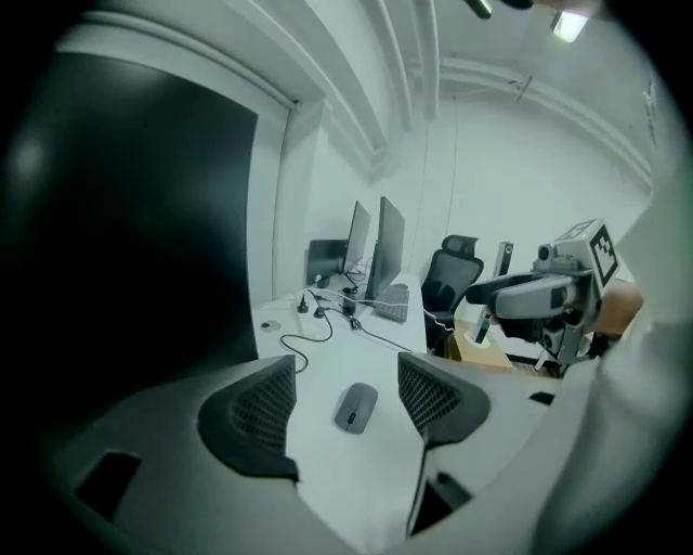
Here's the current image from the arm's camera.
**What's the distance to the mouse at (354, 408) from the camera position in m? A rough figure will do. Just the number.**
0.25

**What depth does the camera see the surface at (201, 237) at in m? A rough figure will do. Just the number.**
0.11

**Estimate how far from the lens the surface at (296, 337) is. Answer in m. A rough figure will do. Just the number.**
0.45

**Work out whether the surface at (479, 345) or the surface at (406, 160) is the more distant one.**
surface at (406, 160)

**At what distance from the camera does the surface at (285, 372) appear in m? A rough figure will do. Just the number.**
0.07

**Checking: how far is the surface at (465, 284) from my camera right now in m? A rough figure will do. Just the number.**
1.05

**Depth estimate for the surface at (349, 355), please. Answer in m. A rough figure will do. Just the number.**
0.42

